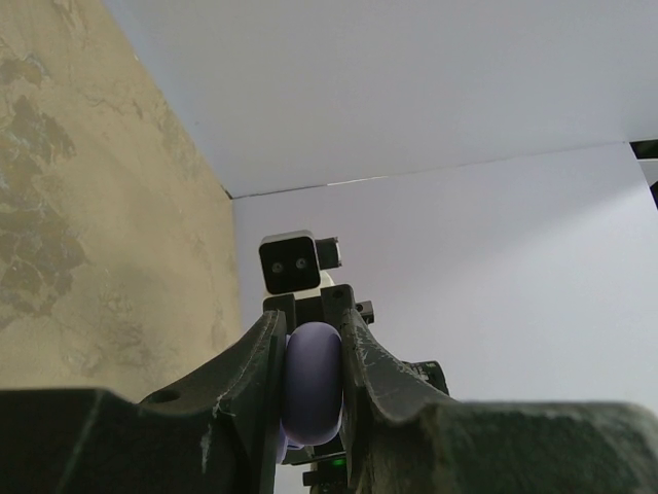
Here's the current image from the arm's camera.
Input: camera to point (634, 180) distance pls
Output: 35.4 inches.
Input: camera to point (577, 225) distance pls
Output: 34.1 inches.
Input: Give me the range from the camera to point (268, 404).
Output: 4.0 inches.
